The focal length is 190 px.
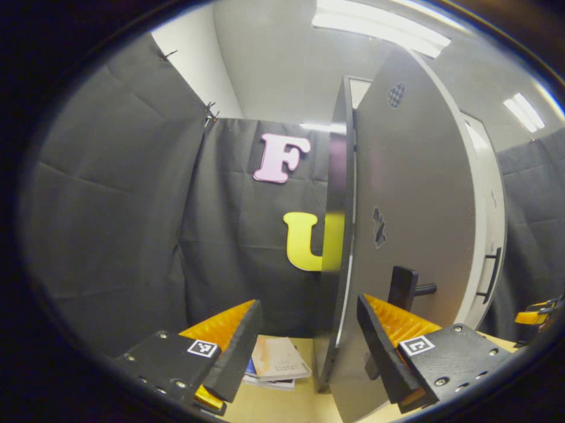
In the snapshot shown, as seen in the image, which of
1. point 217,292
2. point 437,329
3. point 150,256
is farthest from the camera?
point 217,292

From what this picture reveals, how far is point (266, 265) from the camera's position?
864 mm

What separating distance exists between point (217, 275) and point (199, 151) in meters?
0.726

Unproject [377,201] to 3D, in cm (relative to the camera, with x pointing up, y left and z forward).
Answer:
(2.0, -15.5, 27.9)

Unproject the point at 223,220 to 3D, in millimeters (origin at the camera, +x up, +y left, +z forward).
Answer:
(-49, 285, 869)

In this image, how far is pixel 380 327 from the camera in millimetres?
83

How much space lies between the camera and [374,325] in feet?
0.285

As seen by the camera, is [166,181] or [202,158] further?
[202,158]

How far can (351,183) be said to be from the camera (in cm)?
35.6

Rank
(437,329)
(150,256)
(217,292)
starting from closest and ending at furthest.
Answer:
(437,329), (150,256), (217,292)

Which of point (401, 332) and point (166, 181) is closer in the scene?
point (401, 332)

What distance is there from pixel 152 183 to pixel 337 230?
70.6 cm

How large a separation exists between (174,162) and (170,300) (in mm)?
696

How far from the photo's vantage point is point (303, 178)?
98.2 cm

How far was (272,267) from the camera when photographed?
0.866m

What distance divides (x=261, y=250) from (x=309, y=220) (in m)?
0.297

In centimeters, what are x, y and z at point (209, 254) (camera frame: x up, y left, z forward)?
(-22.8, 34.7, 82.1)

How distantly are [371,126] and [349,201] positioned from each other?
183 millimetres

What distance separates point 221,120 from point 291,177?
0.604 metres

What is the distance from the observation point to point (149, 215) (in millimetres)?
604

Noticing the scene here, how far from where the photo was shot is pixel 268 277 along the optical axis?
85.3 cm

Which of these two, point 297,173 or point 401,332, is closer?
point 401,332

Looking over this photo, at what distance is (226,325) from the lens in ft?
0.321
